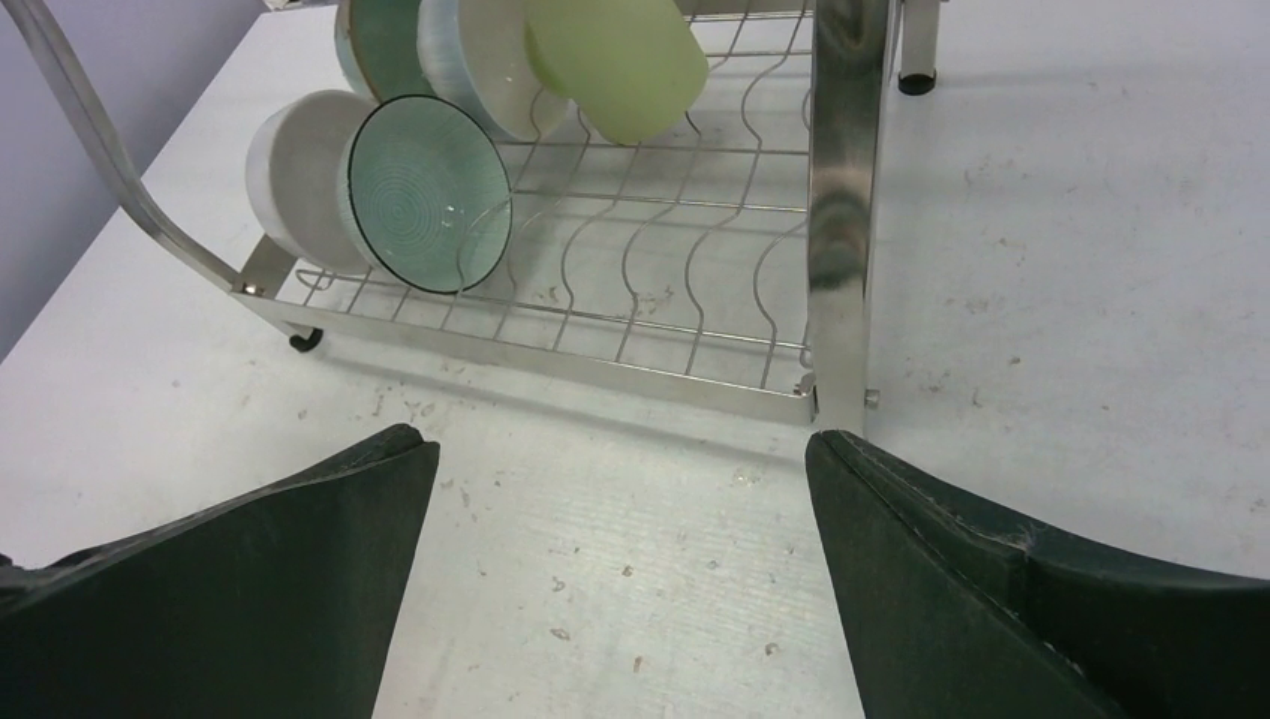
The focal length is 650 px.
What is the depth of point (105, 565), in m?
0.066
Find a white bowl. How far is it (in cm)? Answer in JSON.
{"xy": [301, 135], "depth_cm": 36.6}
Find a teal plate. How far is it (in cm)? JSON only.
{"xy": [426, 195], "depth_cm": 38.4}
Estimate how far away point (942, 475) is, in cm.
30.5
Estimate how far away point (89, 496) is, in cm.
46.3
